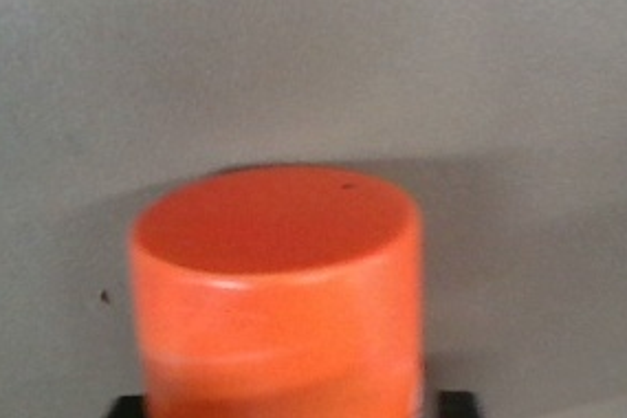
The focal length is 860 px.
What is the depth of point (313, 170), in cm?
15.6
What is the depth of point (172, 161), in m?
0.155
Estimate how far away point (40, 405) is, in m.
0.169
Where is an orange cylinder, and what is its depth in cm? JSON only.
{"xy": [273, 276], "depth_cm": 12.1}
